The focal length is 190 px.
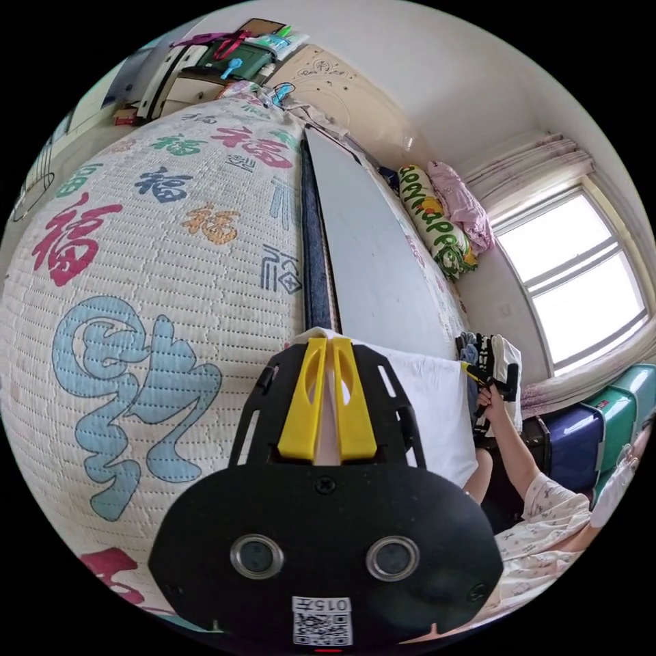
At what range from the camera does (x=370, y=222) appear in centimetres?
70.6

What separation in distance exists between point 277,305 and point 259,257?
0.10m

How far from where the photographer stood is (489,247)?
1687mm

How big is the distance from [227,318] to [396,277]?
1.899ft

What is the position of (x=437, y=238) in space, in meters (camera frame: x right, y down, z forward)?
(1.046, -0.949, 1.581)

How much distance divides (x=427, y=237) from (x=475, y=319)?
1142mm

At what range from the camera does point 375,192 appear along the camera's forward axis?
1.05m

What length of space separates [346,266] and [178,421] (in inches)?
18.10

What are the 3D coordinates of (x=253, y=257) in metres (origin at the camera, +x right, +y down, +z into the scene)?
(-0.143, -0.145, 0.322)

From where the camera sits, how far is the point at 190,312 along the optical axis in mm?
227

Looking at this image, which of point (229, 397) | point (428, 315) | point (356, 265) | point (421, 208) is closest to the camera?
point (229, 397)

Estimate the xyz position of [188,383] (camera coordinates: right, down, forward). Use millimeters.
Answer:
(-181, 61, 199)

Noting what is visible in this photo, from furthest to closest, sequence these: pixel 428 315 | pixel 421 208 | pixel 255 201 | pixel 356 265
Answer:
pixel 421 208 > pixel 428 315 > pixel 356 265 > pixel 255 201

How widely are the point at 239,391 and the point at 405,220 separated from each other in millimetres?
1841

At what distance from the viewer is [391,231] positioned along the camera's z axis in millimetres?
847

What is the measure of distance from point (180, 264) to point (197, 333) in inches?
4.55

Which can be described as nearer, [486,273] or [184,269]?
[184,269]

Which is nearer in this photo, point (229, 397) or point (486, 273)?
point (229, 397)

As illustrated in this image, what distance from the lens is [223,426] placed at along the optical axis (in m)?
0.21

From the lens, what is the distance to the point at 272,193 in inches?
16.55

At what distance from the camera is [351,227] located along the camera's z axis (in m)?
0.57

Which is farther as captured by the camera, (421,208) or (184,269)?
(421,208)

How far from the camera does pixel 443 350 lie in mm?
758
